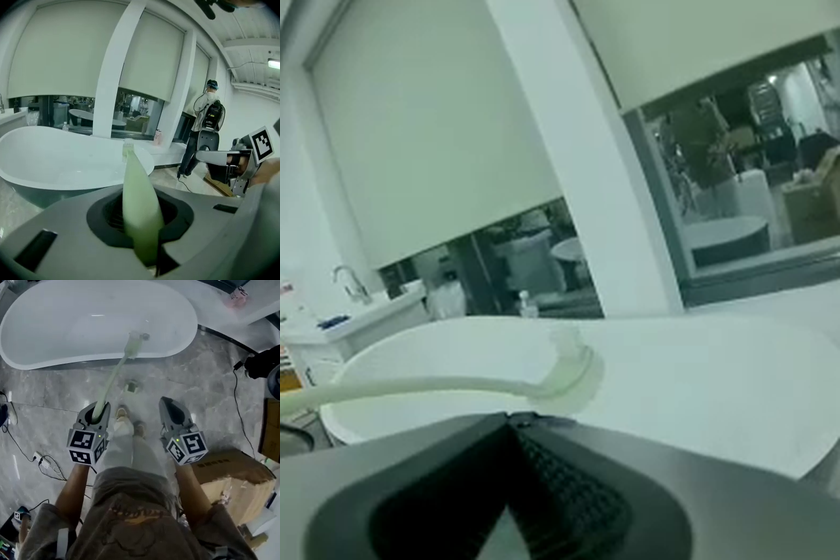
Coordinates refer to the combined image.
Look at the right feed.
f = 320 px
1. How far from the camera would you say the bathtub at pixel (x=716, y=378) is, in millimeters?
Approximately 775 mm
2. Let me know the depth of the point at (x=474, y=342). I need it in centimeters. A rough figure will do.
Approximately 111 cm
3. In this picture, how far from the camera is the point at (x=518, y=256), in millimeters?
Approximately 1610 mm
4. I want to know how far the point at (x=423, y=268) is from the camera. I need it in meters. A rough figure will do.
Approximately 1.77 m
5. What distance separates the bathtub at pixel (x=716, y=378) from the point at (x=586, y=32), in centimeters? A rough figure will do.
Approximately 106 cm
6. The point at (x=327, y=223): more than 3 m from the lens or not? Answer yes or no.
No
